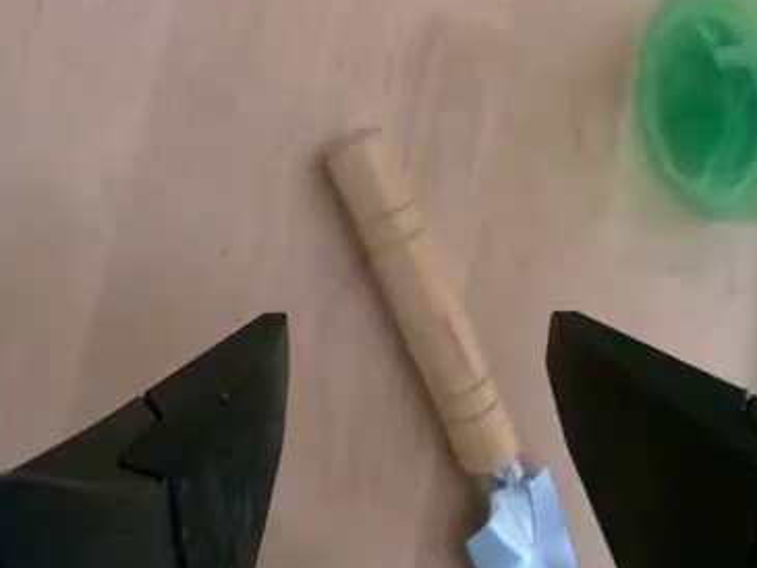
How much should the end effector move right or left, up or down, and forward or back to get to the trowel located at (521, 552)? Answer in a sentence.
I'd say 3.5 cm right, 9.0 cm down and 4.1 cm forward.
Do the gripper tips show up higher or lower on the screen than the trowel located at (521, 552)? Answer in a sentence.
The gripper tips are higher in the camera image.
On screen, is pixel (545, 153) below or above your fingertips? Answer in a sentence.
Pixel (545, 153) appears above the fingertips in the frame.
